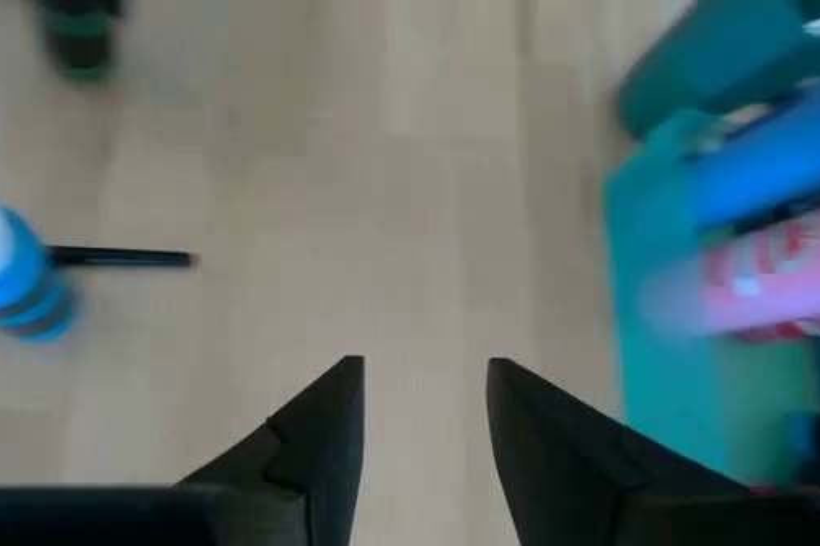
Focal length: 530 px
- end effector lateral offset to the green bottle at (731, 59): Right: 0.187 meters
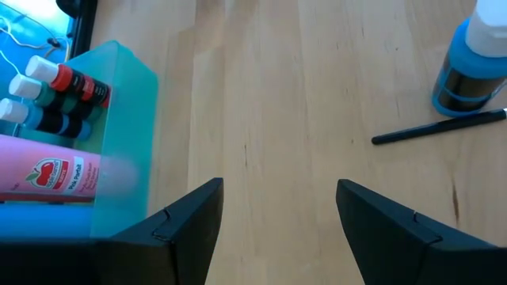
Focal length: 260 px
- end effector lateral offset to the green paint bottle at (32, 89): Left: 0.289 meters
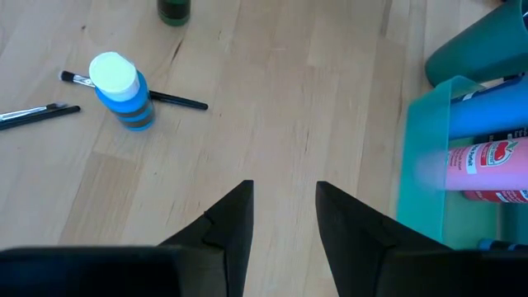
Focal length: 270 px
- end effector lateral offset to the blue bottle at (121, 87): Left: 0.100 meters
